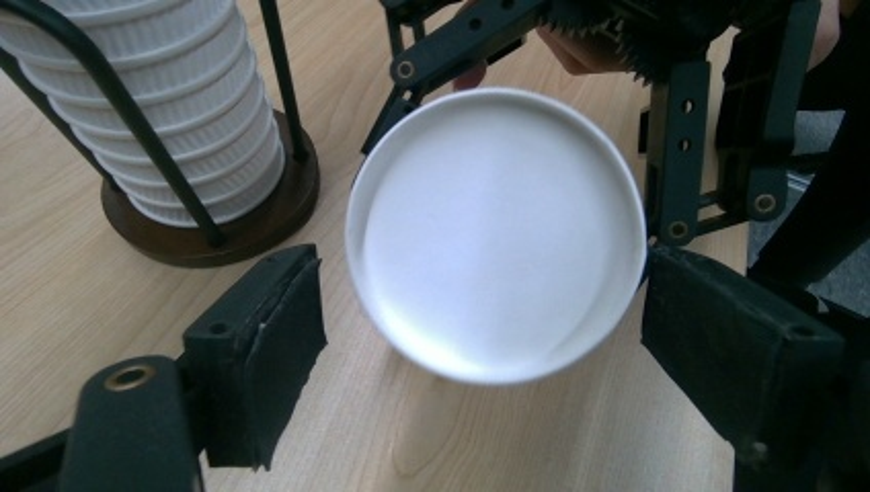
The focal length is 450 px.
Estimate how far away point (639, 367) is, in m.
0.207
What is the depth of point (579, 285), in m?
0.086
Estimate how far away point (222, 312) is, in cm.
7.2
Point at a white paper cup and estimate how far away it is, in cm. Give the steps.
Pixel: (497, 236)
Edges: (361, 303), (627, 170)
Size in pixels = √((627 - 361)² + (303 - 170)²) = 297 px
Real size ≈ 5.7 cm
Depth = focal length · real size / size in pixels = 450 · 5.7 / 297 = 8.6 cm
